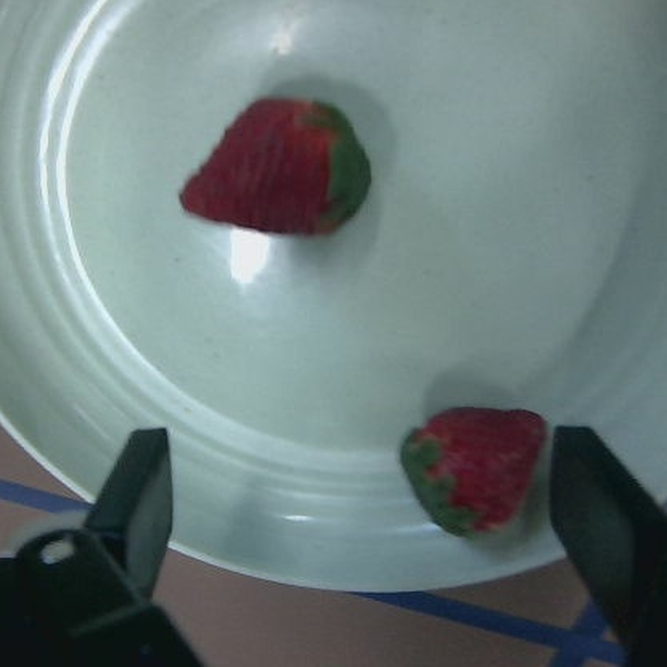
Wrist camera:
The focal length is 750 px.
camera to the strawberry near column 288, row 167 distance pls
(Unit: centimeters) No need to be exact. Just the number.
16
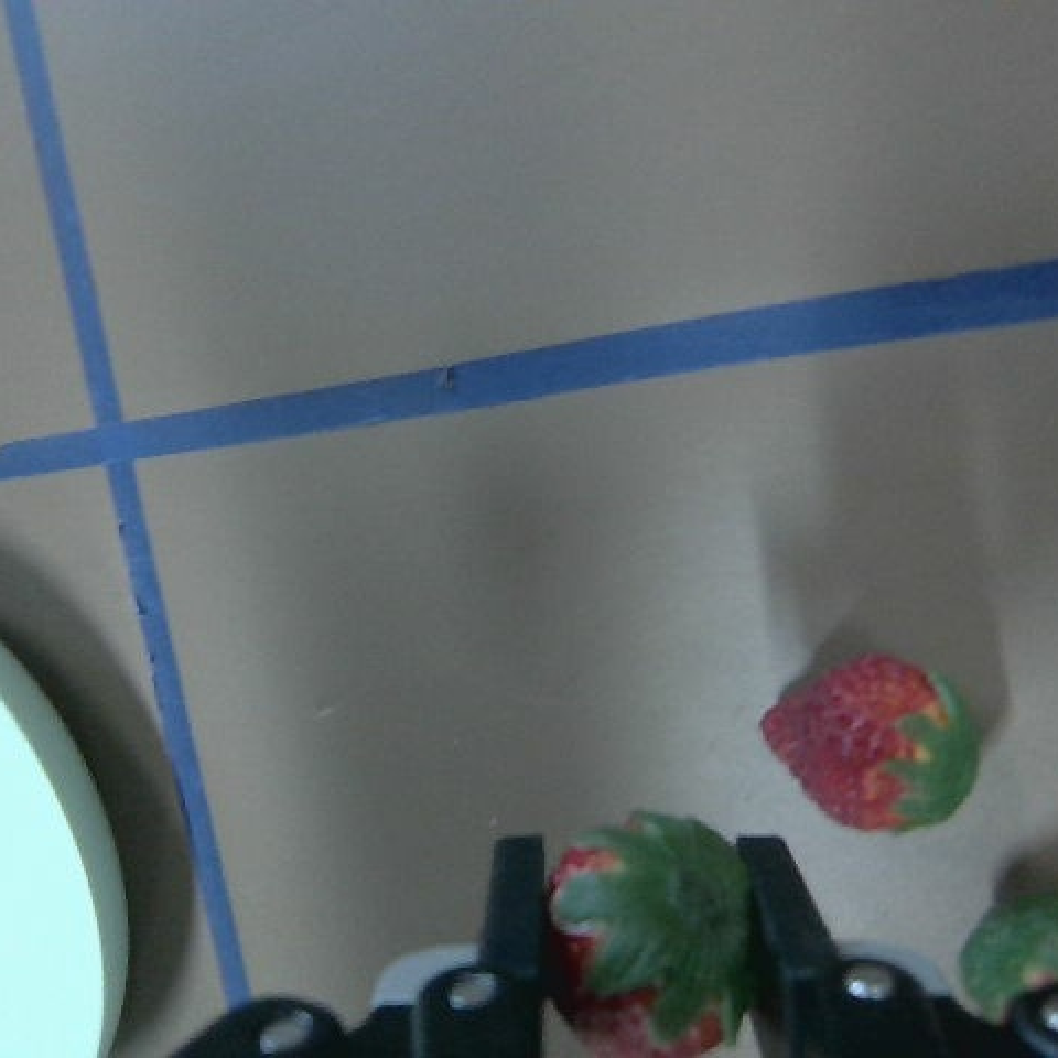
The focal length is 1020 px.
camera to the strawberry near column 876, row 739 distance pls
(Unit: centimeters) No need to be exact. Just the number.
17
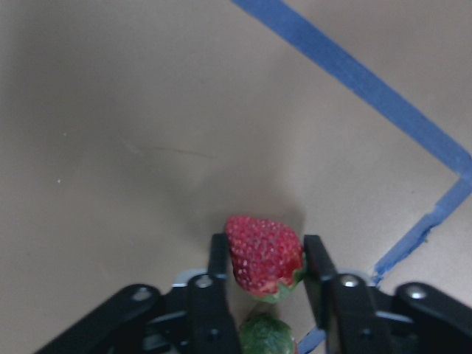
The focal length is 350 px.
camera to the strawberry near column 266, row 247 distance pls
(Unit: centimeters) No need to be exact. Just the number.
13
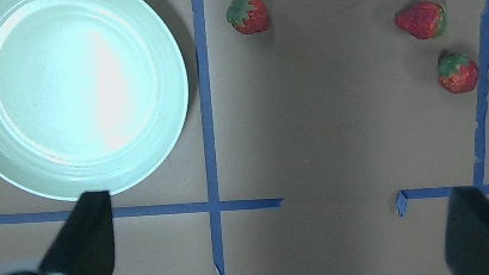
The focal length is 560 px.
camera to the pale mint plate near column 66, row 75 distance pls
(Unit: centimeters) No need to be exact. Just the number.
47
